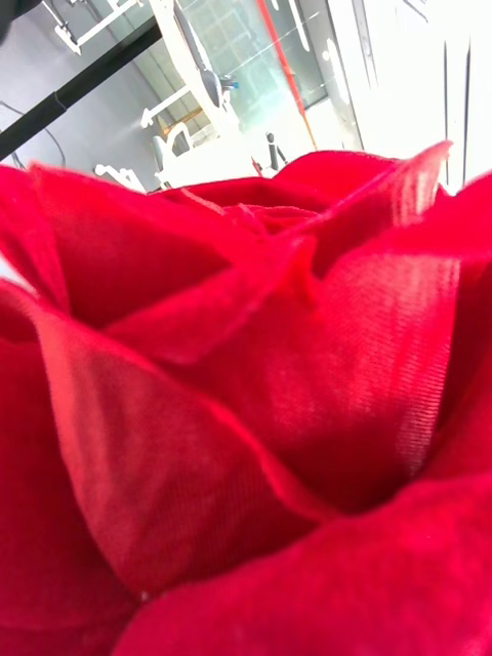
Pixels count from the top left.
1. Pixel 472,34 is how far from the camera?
2.99 m
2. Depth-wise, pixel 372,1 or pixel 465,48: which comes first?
pixel 465,48
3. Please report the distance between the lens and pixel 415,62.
3.95 m
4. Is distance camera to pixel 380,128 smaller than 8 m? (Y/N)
Y
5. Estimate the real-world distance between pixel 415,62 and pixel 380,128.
1.49 m
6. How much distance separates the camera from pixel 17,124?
1.38 m
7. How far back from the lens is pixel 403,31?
3.89 m
